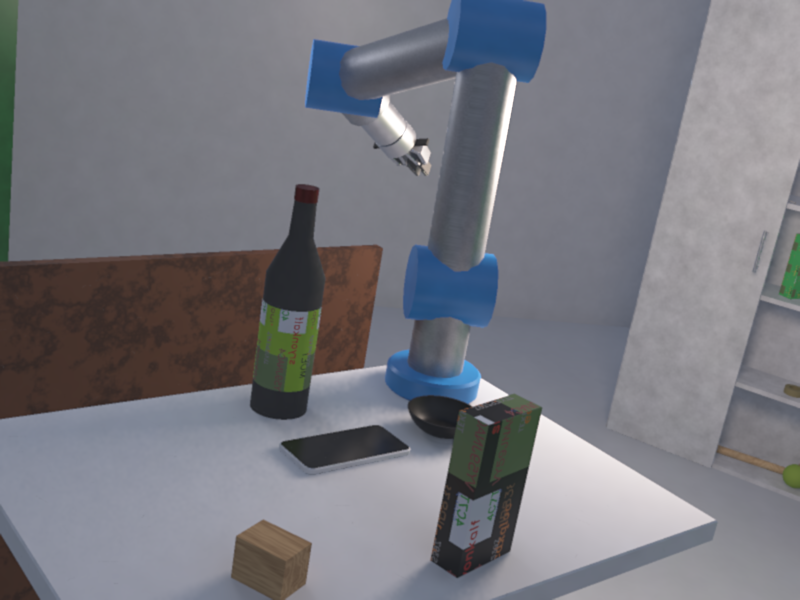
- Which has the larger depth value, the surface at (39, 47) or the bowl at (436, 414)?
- The surface at (39, 47), I'd say.
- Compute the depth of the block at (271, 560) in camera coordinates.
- Maybe 0.9m.
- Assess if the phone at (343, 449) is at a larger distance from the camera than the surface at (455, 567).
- Yes.
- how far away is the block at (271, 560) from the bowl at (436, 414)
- approx 0.5m
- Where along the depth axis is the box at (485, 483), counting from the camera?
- It's about 1.0m away.
